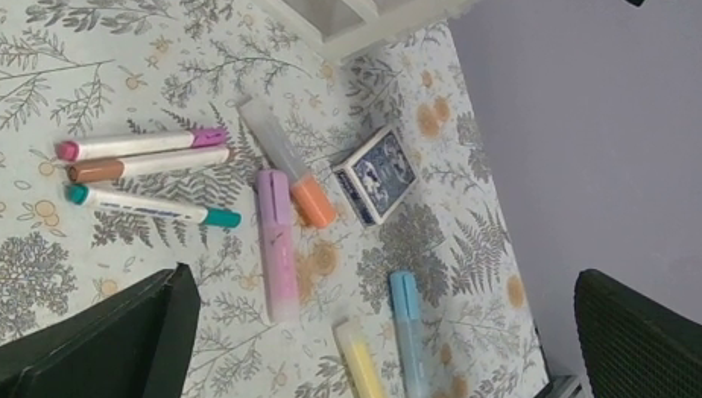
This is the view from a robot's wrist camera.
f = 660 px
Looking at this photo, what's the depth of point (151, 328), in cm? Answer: 12.3 cm
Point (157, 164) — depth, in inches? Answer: 17.4 in
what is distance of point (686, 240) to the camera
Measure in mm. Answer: 752 mm
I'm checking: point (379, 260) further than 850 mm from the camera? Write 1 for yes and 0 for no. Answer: 0
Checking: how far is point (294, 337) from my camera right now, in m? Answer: 0.510 m
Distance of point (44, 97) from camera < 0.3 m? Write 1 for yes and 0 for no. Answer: 0
